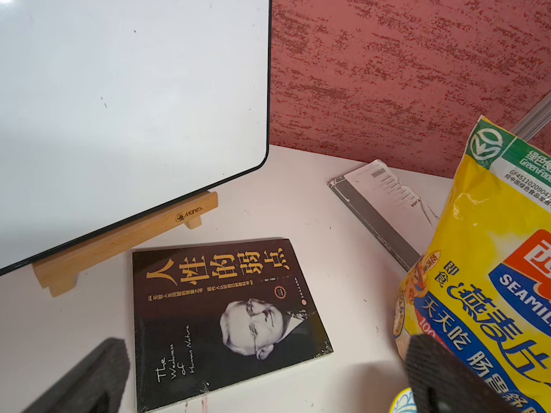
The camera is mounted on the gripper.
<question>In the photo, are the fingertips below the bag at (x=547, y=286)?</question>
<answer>yes</answer>
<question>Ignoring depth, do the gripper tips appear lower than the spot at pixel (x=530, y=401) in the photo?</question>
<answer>no</answer>
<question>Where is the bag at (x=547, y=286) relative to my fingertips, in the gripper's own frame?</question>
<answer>23.9 centimetres right, 10.0 centimetres down, 12.5 centimetres forward</answer>
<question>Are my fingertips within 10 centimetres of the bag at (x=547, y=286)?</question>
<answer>no</answer>
